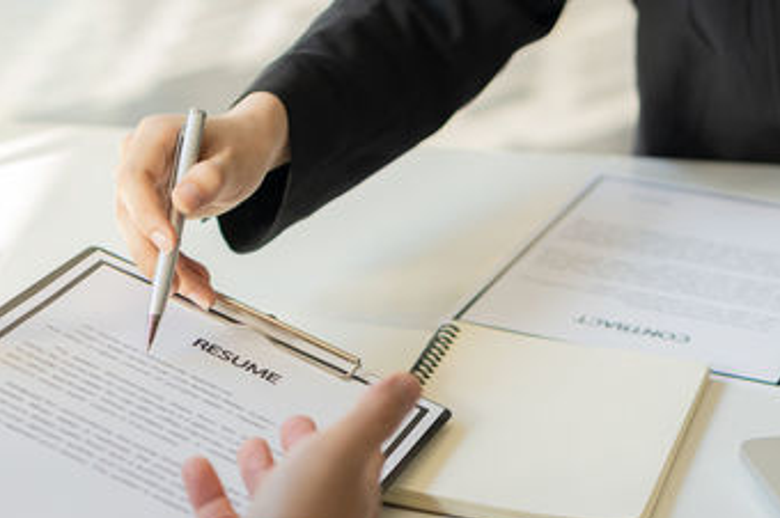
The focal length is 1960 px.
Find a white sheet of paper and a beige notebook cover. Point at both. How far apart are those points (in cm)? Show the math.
White sheet of paper: pixel (86, 436), depth ≈ 109.2 cm
Beige notebook cover: pixel (549, 432), depth ≈ 115.9 cm
Offset across the image ≈ 26.8 cm
Depth offset = 115.9 - 109.2 = 6.7 cm
Straight-line distance = √(offset across the image² + depth offset²) = √(26.8² + 6.7²) = 27.6 cm
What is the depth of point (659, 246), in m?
1.38
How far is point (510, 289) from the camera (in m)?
1.34
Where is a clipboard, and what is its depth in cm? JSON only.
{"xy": [33, 487], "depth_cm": 105.7}
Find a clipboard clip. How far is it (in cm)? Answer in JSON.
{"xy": [290, 338], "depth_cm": 119.7}
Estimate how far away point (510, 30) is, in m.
1.47
